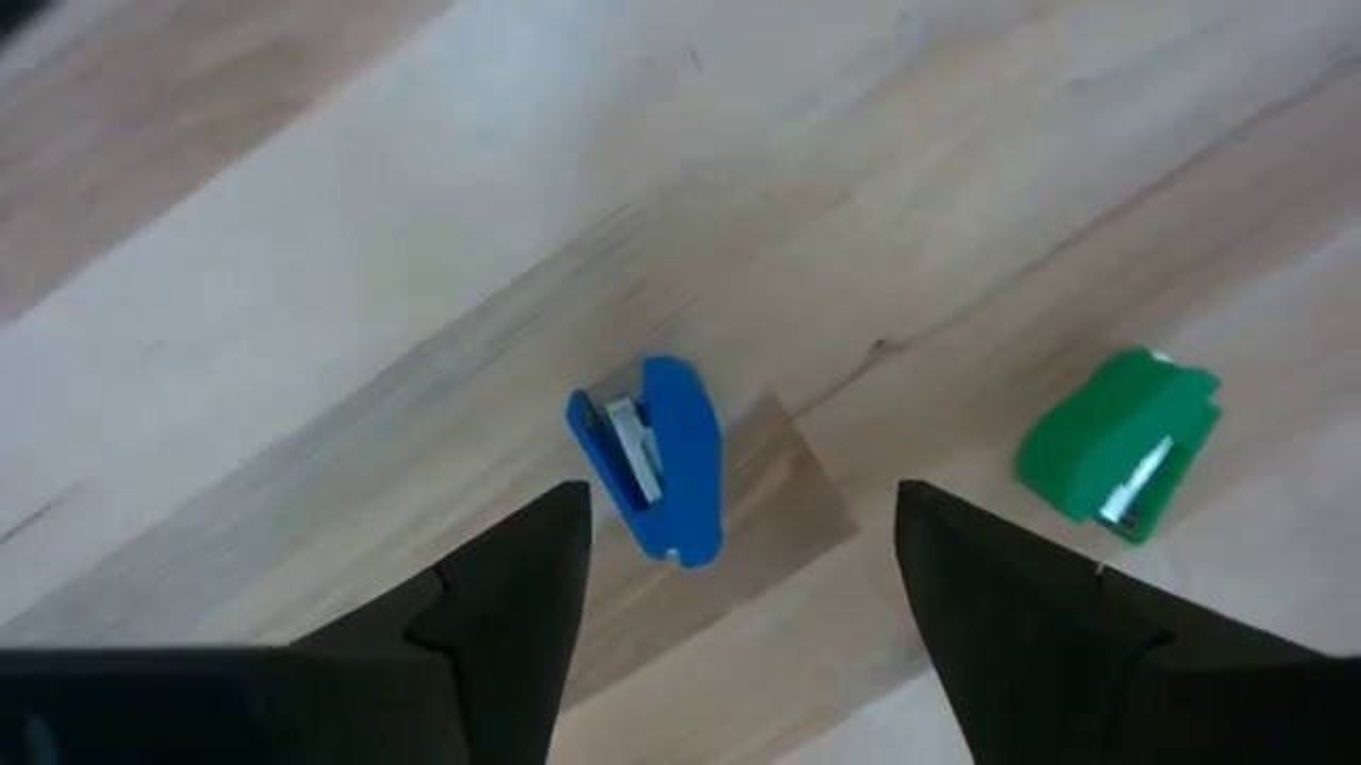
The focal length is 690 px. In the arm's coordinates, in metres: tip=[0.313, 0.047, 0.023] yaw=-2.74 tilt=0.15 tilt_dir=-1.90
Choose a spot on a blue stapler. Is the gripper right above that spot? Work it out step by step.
Blue stapler: at (649, 436)
Spot straight below the gripper: (730, 469)
Offset right in the image ≈ -0.015 m
Offset up in the image ≈ 0.006 m
Image right, in the arm's axes = (cos(yaw), sin(yaw)) = (cos(-2.74), sin(-2.74)) = (-0.920, -0.391)
Image up, in the arm's axes = (-sin(yaw), cos(yaw)) = (0.391, -0.920)
Move = offset right × image right + offset up × image up = -0.015 × (-0.920, -0.391) + 0.006 × (0.391, -0.920) = (0.016, 0.000) m
New position = tip + move = (0.313, 0.047) + (0.016, 0.000) = (0.329, 0.047) m
Length of the move = √(0.016² + 0.000²) = 0.016 m
Lined up (within 0.02 m)? 0.016 < 0.02, so yes
